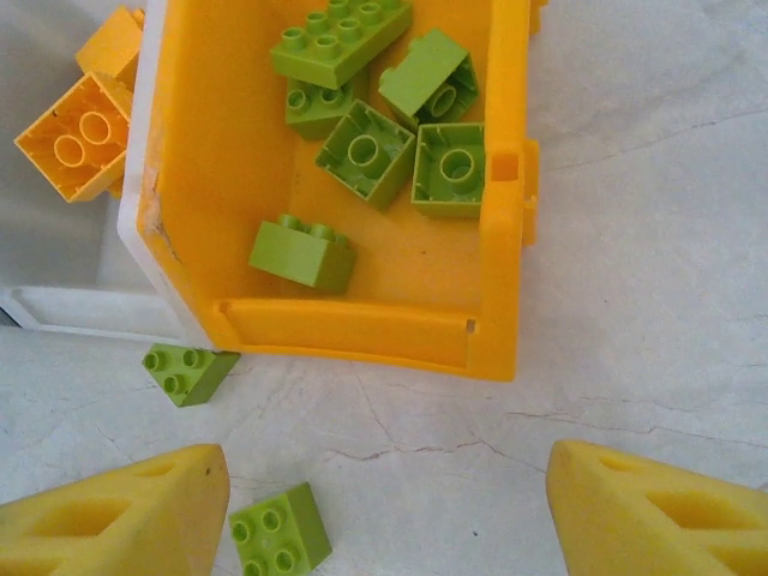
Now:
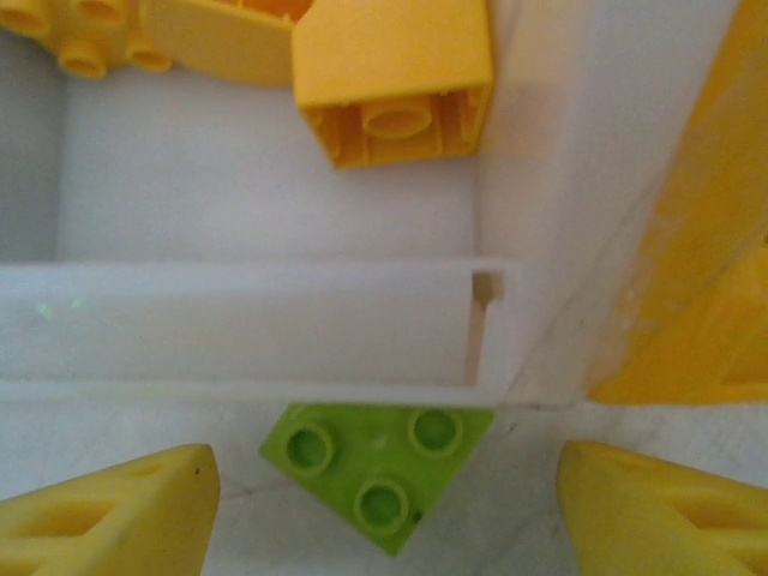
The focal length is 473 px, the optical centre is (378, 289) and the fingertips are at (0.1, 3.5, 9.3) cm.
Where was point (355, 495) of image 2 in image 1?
[164, 379]
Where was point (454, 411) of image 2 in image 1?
[193, 349]
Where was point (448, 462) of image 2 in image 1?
[194, 370]
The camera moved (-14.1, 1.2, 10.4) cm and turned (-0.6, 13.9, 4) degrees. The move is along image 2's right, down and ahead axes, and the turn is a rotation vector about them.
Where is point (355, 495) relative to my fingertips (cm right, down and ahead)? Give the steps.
Match in image 1: (164, 379)
Lens distortion: small
With the camera's turn undone = (164, 379) rotated by (0.6, -13.9, -4) degrees = (14, 409)
Shift in x = 14 - 355 = -341 px
Pixels from centre = 14 - 378 = -364 px
Depth = (focal length * move right - pixels from centre * move ahead) / shift = (473 * (-14.1) - (-364) * 10.4) / (-341) = (-6669.3 - (-3785.6)) / (-341) = -2883.7 / (-341) = 8.5 cm
Right of the camera = (x - centre x) * depth / focal length = (355 - 378) * 8.5 / 473 = -0.4 cm
Down from the camera = (y - centre y) * depth / focal length = (495 - 289) * 8.5 / 473 = 3.7 cm
Offset = (right, down, depth) - fingertips = (-0.4, 3.7, 8.5) - (0.1, 3.5, 9.3) = (-0.5, 0.2, -0.8) cm
Would closing now pinch that exact spot? yes
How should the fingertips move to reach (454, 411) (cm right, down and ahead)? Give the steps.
Match in image 1: (193, 349)
Lens distortion: small
With the camera's turn undone = (193, 349) rotated by (0.6, -13.9, -4) degrees = (50, 371)
Shift in x = 50 - 454 = -404 px
Pixels from centre = 50 - 378 = -328 px
Depth = (focal length * move right - pixels from centre * move ahead) / shift = (473 * (-14.1) - (-328) * 10.4) / (-404) = (-6669.3 - (-3411.2)) / (-404) = -3258.1 / (-404) = 8.1 cm
Right of the camera = (x - centre x) * depth / focal length = (454 - 378) * 8.1 / 473 = 1.3 cm
Down from the camera = (y - centre y) * depth / focal length = (411 - 289) * 8.1 / 473 = 2.1 cm
Offset = (right, down, depth) - fingertips = (1.3, 2.1, 8.1) - (0.1, 3.5, 9.3) = (1.2, -1.4, -1.2) cm
Would closing now pinch that exact spot? maybe
